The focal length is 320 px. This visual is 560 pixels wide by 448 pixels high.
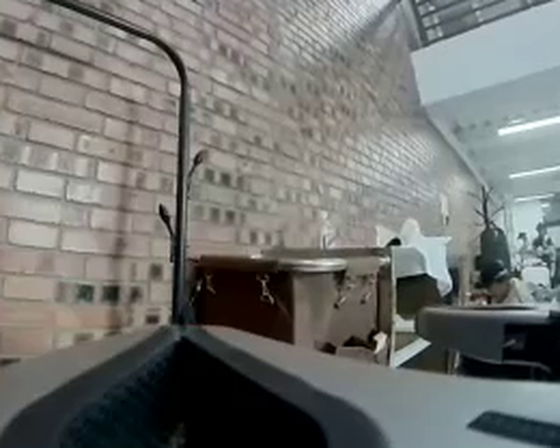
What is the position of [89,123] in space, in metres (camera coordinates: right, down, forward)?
(-0.470, -0.245, 0.691)

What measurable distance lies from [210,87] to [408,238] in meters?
0.810

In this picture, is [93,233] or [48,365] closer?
[48,365]

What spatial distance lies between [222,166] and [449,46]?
3634mm

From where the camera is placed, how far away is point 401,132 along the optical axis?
2681 millimetres

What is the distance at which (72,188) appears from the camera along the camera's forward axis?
2.164ft

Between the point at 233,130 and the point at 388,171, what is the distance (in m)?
1.521

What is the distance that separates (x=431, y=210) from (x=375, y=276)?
8.880 ft

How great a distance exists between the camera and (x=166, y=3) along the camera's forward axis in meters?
0.891

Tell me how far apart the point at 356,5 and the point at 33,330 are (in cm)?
292.3

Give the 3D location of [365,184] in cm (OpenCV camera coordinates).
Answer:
(50.3, -22.5, 196.3)

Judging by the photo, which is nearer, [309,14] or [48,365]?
[48,365]

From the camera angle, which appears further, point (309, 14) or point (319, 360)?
point (309, 14)

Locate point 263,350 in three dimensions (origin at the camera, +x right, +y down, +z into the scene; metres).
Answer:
(-0.004, 0.040, 0.104)

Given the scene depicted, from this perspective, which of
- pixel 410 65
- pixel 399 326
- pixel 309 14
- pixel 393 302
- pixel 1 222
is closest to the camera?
pixel 1 222

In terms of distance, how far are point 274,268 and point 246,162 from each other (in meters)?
0.560

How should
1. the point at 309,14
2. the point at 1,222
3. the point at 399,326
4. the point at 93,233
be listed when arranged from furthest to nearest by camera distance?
the point at 309,14 → the point at 399,326 → the point at 93,233 → the point at 1,222

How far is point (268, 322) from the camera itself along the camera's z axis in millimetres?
738

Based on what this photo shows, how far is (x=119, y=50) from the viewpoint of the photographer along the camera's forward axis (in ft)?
2.473

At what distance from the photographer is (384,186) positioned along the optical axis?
222.0cm

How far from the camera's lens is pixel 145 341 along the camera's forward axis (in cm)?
9.9

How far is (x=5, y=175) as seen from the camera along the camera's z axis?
1.748ft

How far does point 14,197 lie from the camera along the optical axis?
549 millimetres
